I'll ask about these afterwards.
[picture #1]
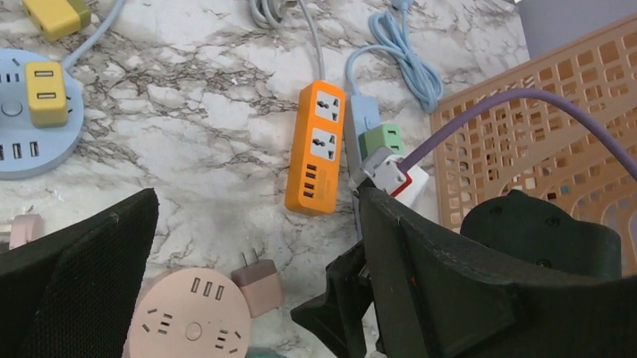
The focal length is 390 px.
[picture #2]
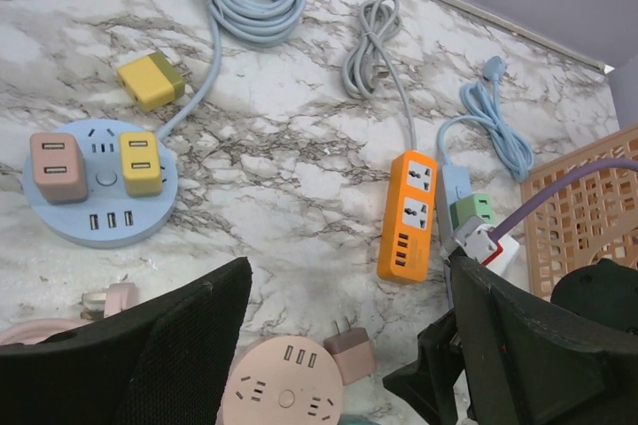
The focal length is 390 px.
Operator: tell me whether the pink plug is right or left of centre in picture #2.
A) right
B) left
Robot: B) left
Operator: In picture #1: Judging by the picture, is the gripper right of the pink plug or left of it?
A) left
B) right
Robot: B) right
